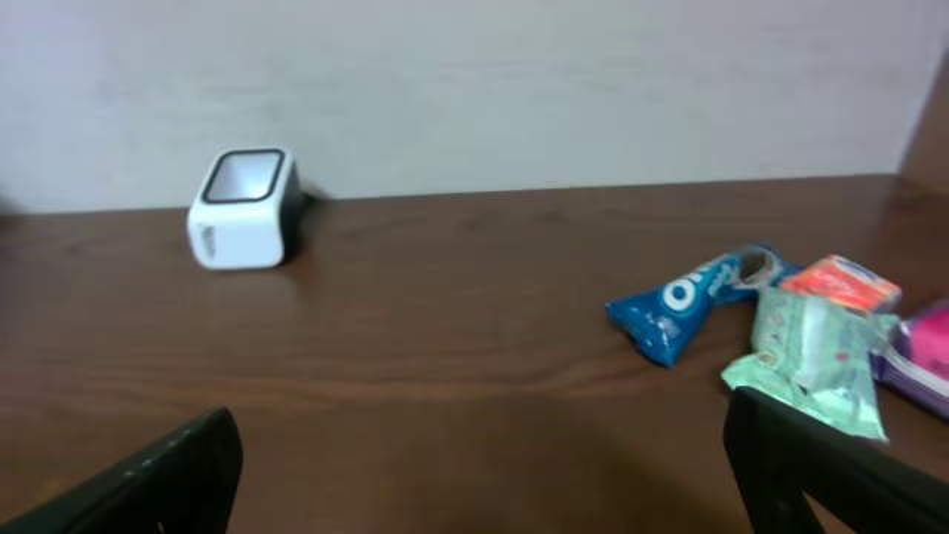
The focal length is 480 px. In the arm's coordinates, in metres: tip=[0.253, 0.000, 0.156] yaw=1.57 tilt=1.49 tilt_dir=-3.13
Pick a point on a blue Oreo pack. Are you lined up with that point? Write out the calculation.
Blue Oreo pack: at (690, 297)
Going straight down, the gripper lands: below the image
Error right in the image ≈ 0.153 m
Error up in the image ≈ 0.230 m
Image right, in the arm's axes = (cos(yaw), sin(yaw)) = (cos(1.57), sin(1.57)) = (0.001, 1.000)
Image up, in the arm's axes = (-sin(yaw), cos(yaw)) = (-1.000, 0.001)
Move = error right × image right + error up × image up = 0.153 × (0.001, 1.000) + 0.230 × (-1.000, 0.001) = (-0.230, 0.153) m
Target = tip + move = (0.253, 0.000) + (-0.230, 0.153) = (0.023, 0.153) m
Length of the move = √((-0.230)² + 0.153²) = 0.276 m
Lined up (within 0.02 m)? 0.276 ≥ 0.02, so no
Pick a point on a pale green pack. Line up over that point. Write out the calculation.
Pale green pack: at (814, 356)
Going straight down, the gripper lands: below the image
Error right in the image ≈ 0.205 m
Error up in the image ≈ 0.165 m
Image right, in the arm's axes = (cos(yaw), sin(yaw)) = (cos(1.57), sin(1.57)) = (0.001, 1.000)
Image up, in the arm's axes = (-sin(yaw), cos(yaw)) = (-1.000, 0.001)
Move = error right × image right + error up × image up = 0.205 × (0.001, 1.000) + 0.165 × (-1.000, 0.001) = (-0.165, 0.205) m
Target = tip + move = (0.253, 0.000) + (-0.165, 0.205) = (0.088, 0.205) m
Length of the move = √((-0.165)² + 0.205²) = 0.263 m
Lined up before the move (within 0.02 m)? 0.263 ≥ 0.02, so no
